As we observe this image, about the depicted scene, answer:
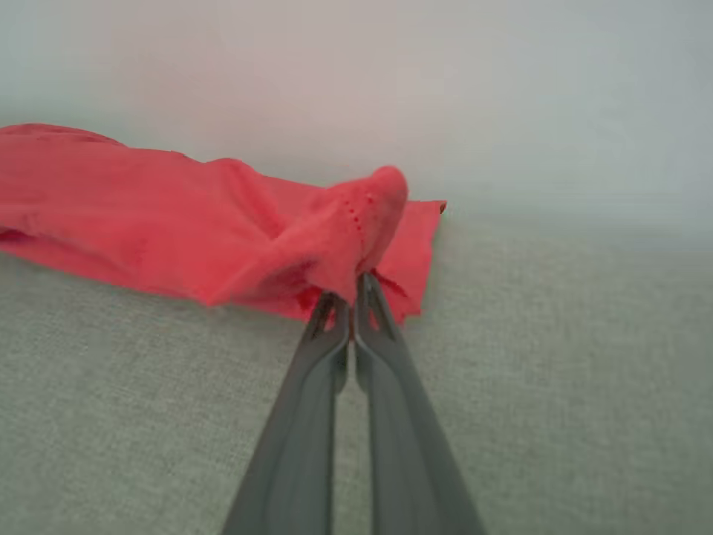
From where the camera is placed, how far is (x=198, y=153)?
0.450m

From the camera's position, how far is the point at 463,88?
1.050 ft

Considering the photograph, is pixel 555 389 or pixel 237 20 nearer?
pixel 555 389

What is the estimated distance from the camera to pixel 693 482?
0.153 m

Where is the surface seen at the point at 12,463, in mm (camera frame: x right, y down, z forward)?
(-145, 83, 142)

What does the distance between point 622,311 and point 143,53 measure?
1.581 ft

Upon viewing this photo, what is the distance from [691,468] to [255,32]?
423 millimetres

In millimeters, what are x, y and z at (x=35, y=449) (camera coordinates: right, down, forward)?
(-138, 78, 145)

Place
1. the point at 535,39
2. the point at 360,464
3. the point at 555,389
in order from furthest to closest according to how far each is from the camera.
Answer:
the point at 535,39 > the point at 555,389 > the point at 360,464

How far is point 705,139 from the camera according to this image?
305 millimetres

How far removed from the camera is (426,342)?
18.8 cm

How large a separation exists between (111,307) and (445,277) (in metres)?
0.190

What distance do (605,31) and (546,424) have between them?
0.286m

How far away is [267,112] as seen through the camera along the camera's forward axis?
383 millimetres

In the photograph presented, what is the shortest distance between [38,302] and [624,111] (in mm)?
449

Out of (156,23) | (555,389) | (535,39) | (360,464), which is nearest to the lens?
(360,464)

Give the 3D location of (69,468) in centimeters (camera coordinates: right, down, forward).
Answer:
(-11.9, 8.4, 14.2)

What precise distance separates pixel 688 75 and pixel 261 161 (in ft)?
1.351

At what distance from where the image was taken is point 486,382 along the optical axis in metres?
0.176

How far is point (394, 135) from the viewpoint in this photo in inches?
14.62

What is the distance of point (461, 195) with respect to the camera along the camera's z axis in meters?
0.411

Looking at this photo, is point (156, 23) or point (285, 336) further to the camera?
point (156, 23)

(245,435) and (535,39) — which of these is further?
(535,39)
